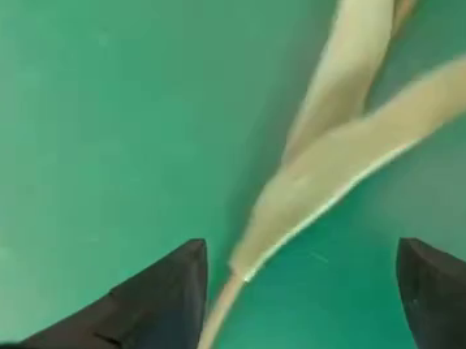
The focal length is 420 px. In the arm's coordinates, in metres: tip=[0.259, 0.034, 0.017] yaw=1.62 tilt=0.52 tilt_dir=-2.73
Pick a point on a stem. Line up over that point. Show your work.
Stem: at (234, 283)
Going straight down, the gripper lands at: (312, 256)
Error right in the image ≈ -0.023 m
Error up in the image ≈ -0.009 m
Image right, in the arm's axes = (cos(yaw), sin(yaw)) = (cos(1.62), sin(1.62)) = (-0.049, 0.999)
Image up, in the arm's axes = (-sin(yaw), cos(yaw)) = (-0.999, -0.049)
Move = error right × image right + error up × image up = -0.023 × (-0.049, 0.999) + (-0.009) × (-0.999, -0.049) = (0.010, -0.023) m
Goal = tip + move = (0.259, 0.034) + (0.010, -0.023) = (0.269, 0.011) m
Distance to move = √(0.010² + (-0.023)²) = 0.025 m
Lined up already (within 0.02 m)? 0.025 ≥ 0.02, so no
